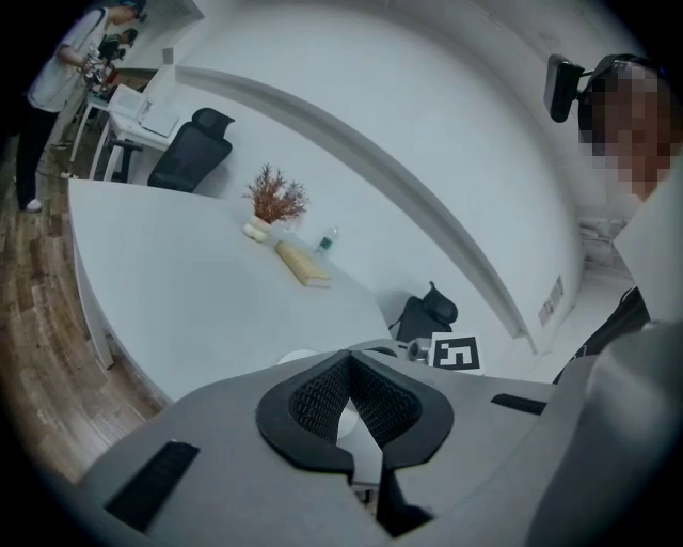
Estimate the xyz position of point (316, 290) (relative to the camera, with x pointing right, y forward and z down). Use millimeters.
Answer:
(-98, 559, 61)

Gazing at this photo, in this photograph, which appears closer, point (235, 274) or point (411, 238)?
point (235, 274)

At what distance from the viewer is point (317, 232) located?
1.02 m

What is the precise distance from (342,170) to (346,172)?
0.100 feet

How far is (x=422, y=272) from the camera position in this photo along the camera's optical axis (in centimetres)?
108.4

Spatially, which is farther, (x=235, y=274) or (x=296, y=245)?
(x=296, y=245)

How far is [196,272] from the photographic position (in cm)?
24.1

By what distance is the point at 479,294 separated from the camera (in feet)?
3.70

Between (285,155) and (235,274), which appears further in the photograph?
(285,155)

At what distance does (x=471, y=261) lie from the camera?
1.06m

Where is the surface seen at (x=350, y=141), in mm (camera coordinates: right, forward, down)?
(40, 866, -840)

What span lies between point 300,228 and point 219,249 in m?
0.70

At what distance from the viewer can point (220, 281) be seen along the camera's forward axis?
0.894ft

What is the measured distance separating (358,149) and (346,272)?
2.701ft

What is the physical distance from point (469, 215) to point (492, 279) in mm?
650

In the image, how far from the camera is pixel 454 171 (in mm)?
782

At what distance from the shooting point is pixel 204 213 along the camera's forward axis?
421 millimetres
